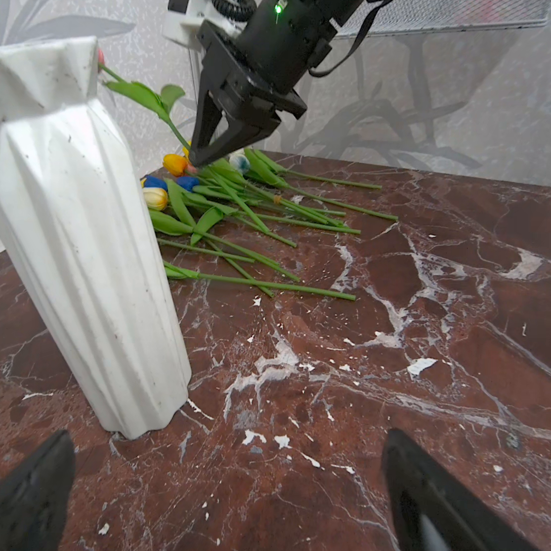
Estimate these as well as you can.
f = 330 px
Tell me the actual length of the white ribbed vase. In m, please.

Maybe 0.236 m.

Estimate depth: the white ribbed vase. In m, please.

0.159 m.

0.1 m wide hole, the white ribbed vase pass or not

Yes

